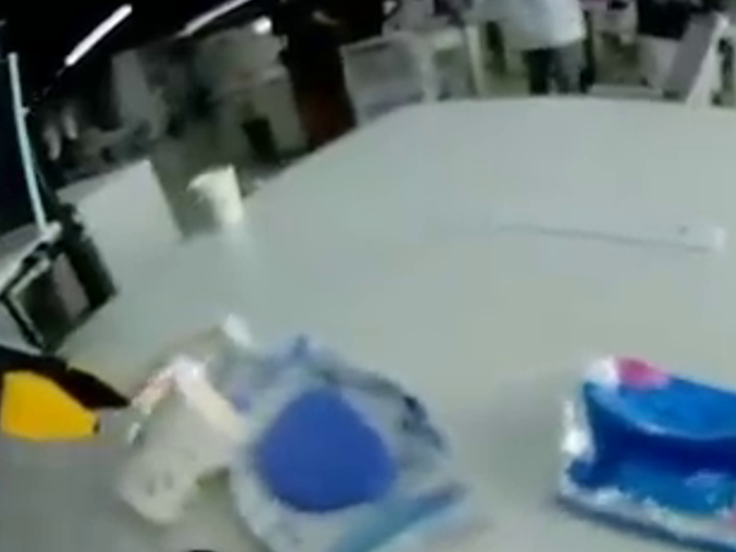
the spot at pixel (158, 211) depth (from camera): 207.2 centimetres
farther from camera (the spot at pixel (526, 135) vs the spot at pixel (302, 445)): the spot at pixel (526, 135)
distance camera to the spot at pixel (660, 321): 32.4 centimetres
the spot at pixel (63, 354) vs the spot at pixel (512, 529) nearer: the spot at pixel (512, 529)
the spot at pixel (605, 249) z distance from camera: 42.5 centimetres
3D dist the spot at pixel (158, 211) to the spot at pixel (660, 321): 210.7 centimetres
